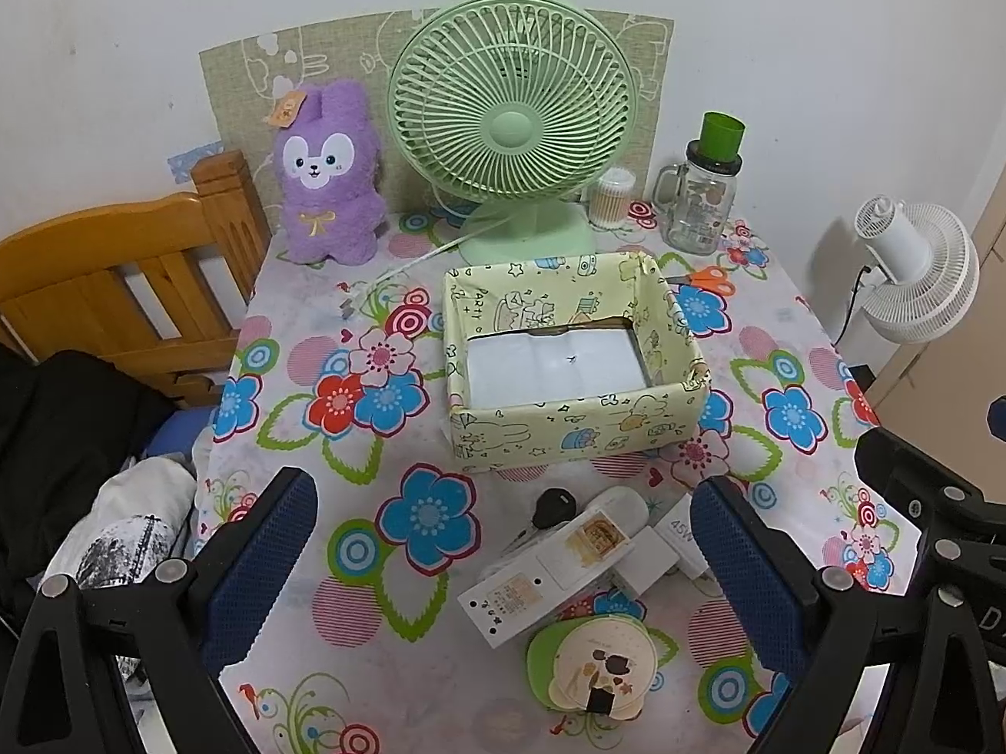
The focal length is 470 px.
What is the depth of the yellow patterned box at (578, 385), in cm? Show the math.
Actual size: about 17.7 cm
Edges: (565, 258), (586, 458)
Size in pixels = sqrt((586 - 565)^2 + (458 - 258)^2) = 201 px
Distance from the camera = focal length * actual size / size in pixels = 470 * 17.7 / 201 = 41.4 cm
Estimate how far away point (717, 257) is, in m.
0.586
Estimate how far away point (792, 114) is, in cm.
58.2
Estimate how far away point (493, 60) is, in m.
0.314
